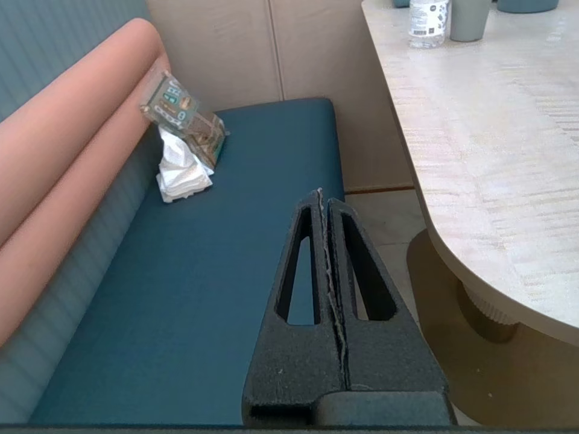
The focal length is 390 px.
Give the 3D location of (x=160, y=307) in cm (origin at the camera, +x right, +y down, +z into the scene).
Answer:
(-25.0, 17.6, 75.3)

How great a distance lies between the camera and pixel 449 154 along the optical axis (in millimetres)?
468

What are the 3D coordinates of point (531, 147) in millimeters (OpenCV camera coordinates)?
(288, -82, 457)

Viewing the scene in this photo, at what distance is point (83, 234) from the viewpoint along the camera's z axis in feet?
2.67

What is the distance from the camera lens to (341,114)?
152.4cm

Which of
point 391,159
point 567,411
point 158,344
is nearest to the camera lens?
point 158,344

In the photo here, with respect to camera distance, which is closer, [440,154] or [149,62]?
[440,154]

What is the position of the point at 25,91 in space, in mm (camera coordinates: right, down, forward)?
(-466, -222, 676)

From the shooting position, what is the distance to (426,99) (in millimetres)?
589

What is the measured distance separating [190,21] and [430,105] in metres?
1.04

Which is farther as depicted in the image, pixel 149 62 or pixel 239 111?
pixel 239 111

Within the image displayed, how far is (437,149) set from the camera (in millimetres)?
480

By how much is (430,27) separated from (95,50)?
2.415 feet

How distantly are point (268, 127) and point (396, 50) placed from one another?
1.901 feet

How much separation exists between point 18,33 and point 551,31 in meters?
0.99

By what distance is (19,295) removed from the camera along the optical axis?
575 millimetres

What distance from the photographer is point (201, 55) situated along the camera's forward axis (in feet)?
4.56

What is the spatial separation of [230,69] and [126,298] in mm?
960

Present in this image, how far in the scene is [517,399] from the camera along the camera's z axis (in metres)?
0.94

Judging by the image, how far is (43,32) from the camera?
73.8cm

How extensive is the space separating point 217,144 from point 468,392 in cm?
96.3

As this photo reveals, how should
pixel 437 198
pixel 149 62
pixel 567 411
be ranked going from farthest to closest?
pixel 149 62 → pixel 567 411 → pixel 437 198
